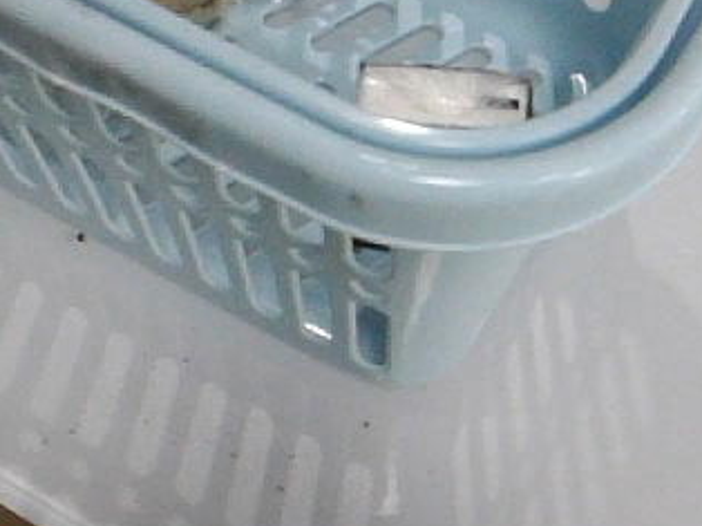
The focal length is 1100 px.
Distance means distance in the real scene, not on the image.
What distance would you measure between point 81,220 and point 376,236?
206mm

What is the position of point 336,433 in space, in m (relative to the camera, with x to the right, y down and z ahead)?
(-0.005, 0.058, 0.372)

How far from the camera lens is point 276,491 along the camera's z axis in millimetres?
362

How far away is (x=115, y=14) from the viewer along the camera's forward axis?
0.218 meters

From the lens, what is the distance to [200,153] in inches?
8.70

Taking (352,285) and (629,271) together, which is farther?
(629,271)

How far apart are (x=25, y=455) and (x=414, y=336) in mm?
143

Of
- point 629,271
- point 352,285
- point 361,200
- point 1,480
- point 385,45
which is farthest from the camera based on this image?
point 385,45

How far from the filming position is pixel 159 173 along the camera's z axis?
303 mm

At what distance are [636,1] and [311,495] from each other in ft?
0.683

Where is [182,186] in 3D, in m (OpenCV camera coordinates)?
(-0.047, -0.021, 0.306)

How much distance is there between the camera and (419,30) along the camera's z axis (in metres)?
0.447

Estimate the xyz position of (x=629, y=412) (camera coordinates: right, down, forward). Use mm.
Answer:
(96, 52, 377)

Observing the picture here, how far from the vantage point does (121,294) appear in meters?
0.395

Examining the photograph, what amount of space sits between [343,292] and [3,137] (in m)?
0.136

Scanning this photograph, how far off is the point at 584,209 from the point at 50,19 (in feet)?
0.357

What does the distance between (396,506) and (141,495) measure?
0.085 m

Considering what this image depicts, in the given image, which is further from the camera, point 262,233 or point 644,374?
point 644,374

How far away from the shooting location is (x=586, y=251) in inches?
16.01

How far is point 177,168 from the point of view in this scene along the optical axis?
30.0 cm

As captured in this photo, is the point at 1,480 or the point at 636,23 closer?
the point at 1,480

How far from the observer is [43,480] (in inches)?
14.28

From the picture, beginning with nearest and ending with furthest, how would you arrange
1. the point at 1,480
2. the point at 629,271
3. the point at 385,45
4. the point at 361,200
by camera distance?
the point at 361,200, the point at 1,480, the point at 629,271, the point at 385,45
